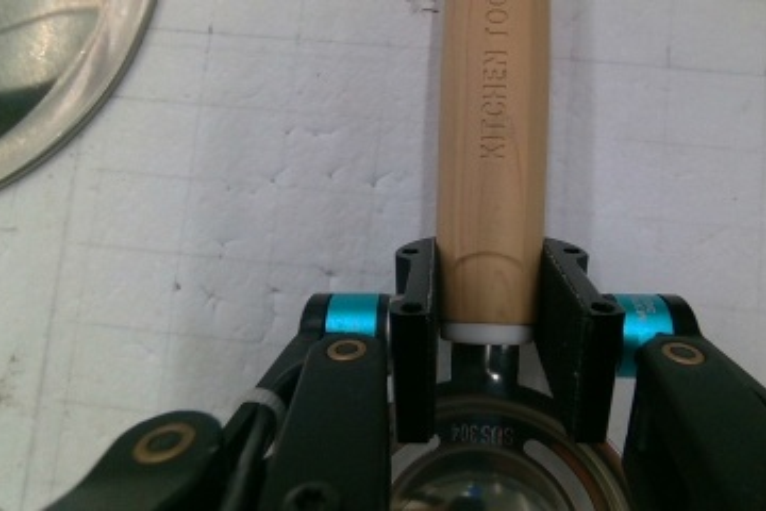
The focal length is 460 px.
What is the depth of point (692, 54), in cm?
11.7
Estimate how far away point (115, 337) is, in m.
0.115
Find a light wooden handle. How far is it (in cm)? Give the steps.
Pixel: (494, 103)
Opposite edges: (438, 162), (542, 166)
Size in pixels = √((542 − 438)² + (166 − 162)²) = 104 px
True size ≈ 2.0 cm
Distance from the camera = focal length × true size / size in pixels = 460 × 2.0 / 104 = 8.8 cm
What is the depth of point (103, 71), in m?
0.119
